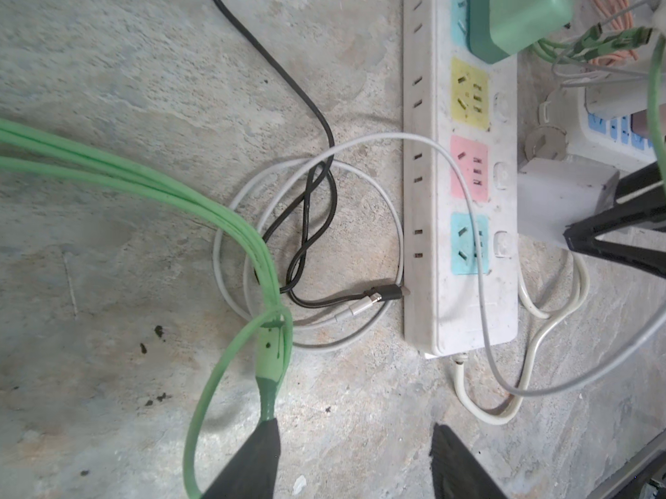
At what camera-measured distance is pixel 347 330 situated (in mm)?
178

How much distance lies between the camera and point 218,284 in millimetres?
148

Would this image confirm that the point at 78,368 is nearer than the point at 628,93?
Yes

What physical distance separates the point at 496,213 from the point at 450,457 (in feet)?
0.528

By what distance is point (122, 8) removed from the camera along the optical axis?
5.34 inches

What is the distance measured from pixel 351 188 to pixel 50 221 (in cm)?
13.1

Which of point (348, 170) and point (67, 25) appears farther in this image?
point (348, 170)

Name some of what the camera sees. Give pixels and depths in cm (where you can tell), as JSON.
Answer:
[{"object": "green charger", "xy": [517, 9], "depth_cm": 15.8}, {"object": "green cable", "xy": [124, 184]}, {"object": "black USB lead", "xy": [381, 295], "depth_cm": 18.3}]

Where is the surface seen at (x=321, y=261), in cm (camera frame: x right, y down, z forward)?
(-0.6, 0.7, 17.1)

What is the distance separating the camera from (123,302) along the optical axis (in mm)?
132

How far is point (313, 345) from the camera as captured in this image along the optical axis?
0.553ft

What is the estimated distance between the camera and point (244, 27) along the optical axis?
15.5 centimetres

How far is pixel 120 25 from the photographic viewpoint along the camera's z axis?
0.135 m

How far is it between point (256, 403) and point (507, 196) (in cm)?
19.2

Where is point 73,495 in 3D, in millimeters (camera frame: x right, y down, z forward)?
(-99, 88, 123)

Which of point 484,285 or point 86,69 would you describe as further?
point 484,285

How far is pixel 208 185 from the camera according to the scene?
0.147m

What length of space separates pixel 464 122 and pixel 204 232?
156 millimetres
